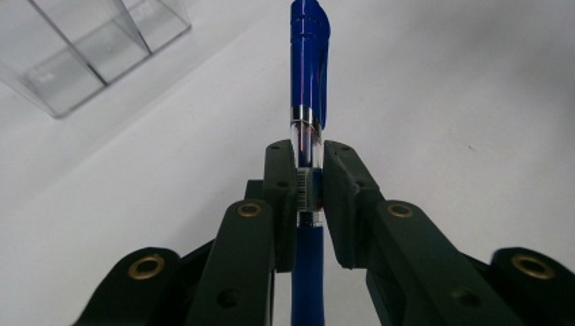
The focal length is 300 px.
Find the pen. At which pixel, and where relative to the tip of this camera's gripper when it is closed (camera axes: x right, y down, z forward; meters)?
[309, 102], offset (-0.002, -0.022, -0.013)

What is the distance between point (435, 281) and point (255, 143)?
16.5 centimetres

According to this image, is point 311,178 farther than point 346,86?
No

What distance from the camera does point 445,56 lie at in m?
0.237

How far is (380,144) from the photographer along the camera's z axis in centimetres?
20.6

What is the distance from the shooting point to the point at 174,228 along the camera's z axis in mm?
183

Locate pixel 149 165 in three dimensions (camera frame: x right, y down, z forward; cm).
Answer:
(-9.4, 0.1, 19.9)

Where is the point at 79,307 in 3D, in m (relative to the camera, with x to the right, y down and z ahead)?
(-0.118, 0.082, 0.165)

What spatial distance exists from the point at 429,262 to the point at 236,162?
15.7cm

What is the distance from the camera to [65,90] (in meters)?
0.213

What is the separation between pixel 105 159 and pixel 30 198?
0.165 ft

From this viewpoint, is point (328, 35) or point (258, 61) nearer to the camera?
point (328, 35)

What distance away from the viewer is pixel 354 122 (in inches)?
8.36

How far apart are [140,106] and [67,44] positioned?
0.294 ft

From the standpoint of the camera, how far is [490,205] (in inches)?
7.45

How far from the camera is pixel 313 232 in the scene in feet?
0.313

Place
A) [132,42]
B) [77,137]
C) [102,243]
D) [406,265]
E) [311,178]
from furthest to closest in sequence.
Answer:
[132,42] → [77,137] → [102,243] → [311,178] → [406,265]

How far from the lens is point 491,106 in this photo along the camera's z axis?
8.61 inches
